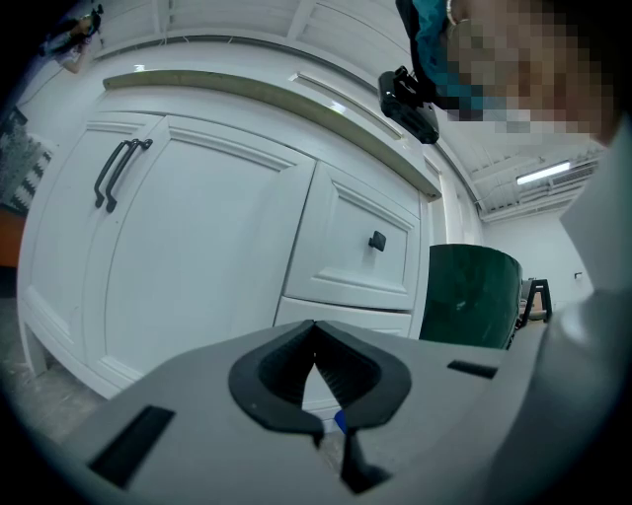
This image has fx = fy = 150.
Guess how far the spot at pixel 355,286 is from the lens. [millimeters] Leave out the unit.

234

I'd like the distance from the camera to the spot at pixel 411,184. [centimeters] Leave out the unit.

34.0

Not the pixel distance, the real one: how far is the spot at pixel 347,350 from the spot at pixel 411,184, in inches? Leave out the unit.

17.0

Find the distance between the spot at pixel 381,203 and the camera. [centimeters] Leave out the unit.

27.6

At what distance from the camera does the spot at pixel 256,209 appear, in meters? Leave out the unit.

0.191

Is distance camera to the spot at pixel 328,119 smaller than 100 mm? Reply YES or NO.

NO

